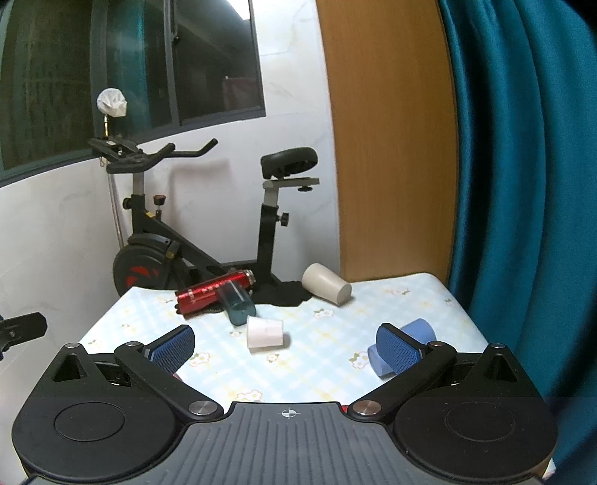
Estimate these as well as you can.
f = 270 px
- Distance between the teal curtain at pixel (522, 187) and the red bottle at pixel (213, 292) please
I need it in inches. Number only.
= 29.8
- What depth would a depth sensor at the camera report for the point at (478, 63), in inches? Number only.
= 16.3
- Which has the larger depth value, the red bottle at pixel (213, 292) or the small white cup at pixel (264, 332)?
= red bottle
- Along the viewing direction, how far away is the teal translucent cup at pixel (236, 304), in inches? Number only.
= 23.0
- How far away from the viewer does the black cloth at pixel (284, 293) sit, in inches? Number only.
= 27.3
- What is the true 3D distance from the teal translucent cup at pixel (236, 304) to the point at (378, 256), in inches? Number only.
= 15.3
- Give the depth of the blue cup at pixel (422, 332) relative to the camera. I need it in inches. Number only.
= 15.6
